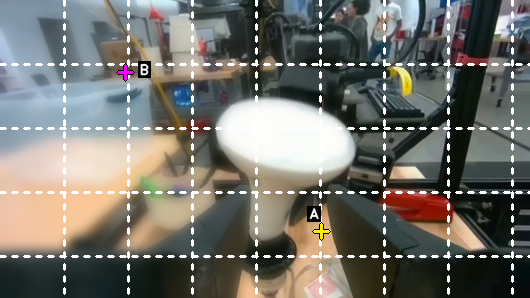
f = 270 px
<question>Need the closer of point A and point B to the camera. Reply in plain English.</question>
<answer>That's point A.</answer>
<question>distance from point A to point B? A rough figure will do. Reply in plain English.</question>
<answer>Estimated: 238 cm.</answer>
